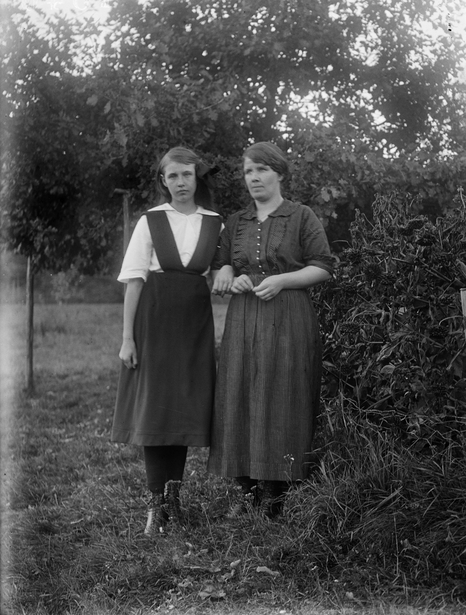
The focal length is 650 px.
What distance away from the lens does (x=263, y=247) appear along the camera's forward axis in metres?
3.31

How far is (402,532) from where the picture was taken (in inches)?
102

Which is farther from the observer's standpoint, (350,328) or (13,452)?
(13,452)

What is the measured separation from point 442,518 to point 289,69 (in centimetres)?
341

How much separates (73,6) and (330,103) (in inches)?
77.5

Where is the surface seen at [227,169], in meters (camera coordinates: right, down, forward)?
(-0.04, -0.96, 4.57)

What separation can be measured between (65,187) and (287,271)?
2539 millimetres

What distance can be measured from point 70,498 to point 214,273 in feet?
5.77

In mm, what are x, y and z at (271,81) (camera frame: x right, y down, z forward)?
(282, -1661, 4801)

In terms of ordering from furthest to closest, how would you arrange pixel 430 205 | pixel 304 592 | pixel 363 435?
pixel 430 205 → pixel 363 435 → pixel 304 592

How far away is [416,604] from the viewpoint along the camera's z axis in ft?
7.57

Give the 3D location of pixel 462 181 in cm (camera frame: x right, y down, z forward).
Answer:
(156, -86, 445)

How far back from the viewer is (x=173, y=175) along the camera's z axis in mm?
3430

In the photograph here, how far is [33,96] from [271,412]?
2993mm

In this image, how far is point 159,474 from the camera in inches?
136

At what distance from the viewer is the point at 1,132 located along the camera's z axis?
17.0 ft

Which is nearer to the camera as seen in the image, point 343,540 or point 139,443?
point 343,540

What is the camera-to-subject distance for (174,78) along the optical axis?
4664 mm

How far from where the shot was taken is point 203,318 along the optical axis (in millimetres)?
3410

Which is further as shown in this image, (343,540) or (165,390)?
(165,390)

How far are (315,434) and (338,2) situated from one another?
10.2 feet

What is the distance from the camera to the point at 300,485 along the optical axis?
313cm

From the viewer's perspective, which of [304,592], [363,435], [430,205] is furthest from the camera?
[430,205]
